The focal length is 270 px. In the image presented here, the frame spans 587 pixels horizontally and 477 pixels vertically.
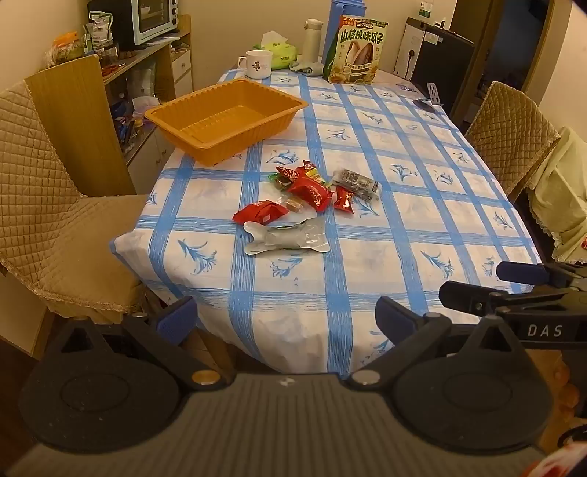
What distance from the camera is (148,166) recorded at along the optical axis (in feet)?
3.643

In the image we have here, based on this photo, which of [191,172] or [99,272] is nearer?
[191,172]

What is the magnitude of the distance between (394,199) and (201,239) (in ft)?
1.078

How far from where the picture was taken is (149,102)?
1.075 metres

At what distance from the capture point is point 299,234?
1.184ft

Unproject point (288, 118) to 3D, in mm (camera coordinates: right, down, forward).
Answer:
(4, -234, 531)

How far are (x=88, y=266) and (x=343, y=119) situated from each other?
2.695 ft

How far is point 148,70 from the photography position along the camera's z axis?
107.1 cm

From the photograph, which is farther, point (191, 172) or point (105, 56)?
point (105, 56)

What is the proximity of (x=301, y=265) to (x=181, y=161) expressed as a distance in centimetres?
29.9

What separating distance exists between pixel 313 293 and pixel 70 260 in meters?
0.776

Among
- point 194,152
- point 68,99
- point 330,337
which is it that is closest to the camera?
point 330,337

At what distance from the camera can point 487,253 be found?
403 millimetres

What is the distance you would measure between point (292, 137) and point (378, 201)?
0.744 feet

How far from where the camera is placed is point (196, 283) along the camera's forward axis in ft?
1.065

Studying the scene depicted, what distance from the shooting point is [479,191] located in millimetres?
522

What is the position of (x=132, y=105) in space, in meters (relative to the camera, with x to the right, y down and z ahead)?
(-0.760, -0.624, 1.090)

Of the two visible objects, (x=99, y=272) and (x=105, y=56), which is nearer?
(x=99, y=272)

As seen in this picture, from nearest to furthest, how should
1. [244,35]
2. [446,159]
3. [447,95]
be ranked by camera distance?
[446,159] → [447,95] → [244,35]

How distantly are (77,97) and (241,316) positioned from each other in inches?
36.57

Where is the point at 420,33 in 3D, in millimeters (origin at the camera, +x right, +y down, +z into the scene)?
(653, -964, 950)

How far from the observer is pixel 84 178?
0.919 m

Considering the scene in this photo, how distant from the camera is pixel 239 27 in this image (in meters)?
1.220
